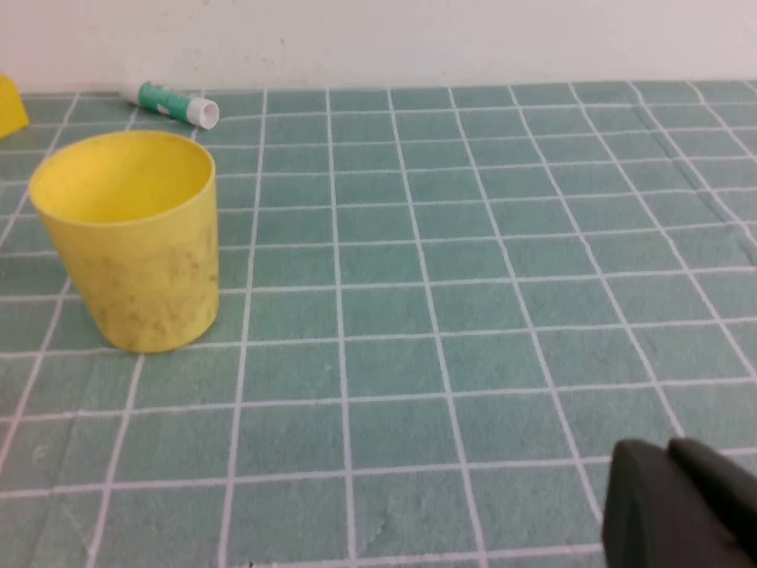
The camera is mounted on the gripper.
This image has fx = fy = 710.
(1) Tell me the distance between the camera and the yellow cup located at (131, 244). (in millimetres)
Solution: Somewhere near 295 millimetres.
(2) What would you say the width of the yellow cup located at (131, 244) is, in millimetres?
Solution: It's about 69 millimetres across.
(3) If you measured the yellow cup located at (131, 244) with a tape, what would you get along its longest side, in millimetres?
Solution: Around 105 millimetres long.
